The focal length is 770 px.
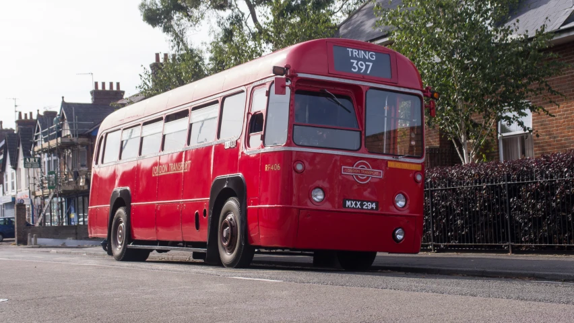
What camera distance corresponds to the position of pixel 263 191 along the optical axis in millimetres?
11086

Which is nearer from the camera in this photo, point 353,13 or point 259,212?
point 259,212

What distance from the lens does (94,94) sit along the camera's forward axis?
186 ft

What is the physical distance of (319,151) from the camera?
10930 mm

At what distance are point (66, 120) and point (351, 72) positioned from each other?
47.0m

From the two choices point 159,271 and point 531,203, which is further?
point 531,203

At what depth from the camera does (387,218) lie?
37.1 feet

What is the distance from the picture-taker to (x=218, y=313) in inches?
259

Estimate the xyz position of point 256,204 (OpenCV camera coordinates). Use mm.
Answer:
(-450, 638, 11234)

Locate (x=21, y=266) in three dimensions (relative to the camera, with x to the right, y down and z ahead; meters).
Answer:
(-5.11, 2.02, 14.76)

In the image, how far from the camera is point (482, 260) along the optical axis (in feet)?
42.5

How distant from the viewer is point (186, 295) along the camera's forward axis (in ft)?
26.2

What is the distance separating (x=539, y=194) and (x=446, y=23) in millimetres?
4521

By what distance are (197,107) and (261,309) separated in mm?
7659

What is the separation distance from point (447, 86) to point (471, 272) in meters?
7.18

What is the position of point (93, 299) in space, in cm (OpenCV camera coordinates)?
(-202, 144, 798)

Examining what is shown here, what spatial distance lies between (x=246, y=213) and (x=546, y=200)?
5.98m

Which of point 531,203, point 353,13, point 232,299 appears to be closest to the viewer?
point 232,299

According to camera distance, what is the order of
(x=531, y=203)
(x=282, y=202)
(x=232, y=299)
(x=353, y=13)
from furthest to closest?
(x=353, y=13), (x=531, y=203), (x=282, y=202), (x=232, y=299)

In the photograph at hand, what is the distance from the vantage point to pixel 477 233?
615 inches

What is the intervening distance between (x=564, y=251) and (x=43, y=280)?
903cm

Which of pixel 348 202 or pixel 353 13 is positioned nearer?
pixel 348 202

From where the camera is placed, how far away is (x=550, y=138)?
61.5 feet
